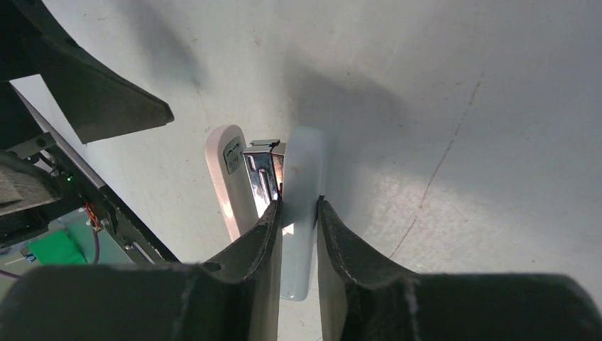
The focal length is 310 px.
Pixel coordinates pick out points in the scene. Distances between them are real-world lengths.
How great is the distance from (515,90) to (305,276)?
0.126 m

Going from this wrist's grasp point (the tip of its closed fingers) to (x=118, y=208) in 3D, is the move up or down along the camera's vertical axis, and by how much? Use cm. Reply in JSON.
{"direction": "down", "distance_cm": 4.0}

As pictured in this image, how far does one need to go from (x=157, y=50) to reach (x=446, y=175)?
21.4cm

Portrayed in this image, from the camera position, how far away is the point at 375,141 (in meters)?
0.148

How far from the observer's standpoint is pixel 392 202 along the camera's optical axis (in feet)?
0.517

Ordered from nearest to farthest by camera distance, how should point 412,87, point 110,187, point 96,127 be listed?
point 412,87 < point 96,127 < point 110,187

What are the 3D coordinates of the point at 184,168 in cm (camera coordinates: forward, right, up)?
(27.8, -10.8, 0.2)

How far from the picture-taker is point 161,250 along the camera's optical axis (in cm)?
42.5

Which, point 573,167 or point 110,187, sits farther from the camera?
point 110,187

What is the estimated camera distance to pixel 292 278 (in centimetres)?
16.5

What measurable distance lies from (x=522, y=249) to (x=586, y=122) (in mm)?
57

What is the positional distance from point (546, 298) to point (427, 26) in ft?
0.355

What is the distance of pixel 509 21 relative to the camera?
9.9cm

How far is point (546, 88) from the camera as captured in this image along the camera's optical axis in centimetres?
10.1

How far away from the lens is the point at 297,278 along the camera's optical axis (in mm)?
164

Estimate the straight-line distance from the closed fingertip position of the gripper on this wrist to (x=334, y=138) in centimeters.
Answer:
4.1

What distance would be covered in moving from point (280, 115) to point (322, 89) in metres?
0.035

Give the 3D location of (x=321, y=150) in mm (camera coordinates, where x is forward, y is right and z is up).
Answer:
(134, 8, 9)

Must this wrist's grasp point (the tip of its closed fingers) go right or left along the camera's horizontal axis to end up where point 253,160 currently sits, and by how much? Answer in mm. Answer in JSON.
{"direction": "left", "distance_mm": 22}

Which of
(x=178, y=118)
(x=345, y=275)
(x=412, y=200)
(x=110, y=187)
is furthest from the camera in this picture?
(x=110, y=187)

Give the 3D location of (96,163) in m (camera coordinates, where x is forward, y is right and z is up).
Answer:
(0.435, -0.298, 0.010)

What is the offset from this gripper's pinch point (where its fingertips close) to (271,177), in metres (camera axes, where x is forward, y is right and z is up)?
(-0.005, -0.013, 0.014)

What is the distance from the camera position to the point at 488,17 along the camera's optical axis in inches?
4.01

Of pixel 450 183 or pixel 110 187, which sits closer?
pixel 450 183

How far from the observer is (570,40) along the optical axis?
93 millimetres

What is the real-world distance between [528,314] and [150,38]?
0.853 feet

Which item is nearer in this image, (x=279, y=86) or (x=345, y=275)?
(x=345, y=275)
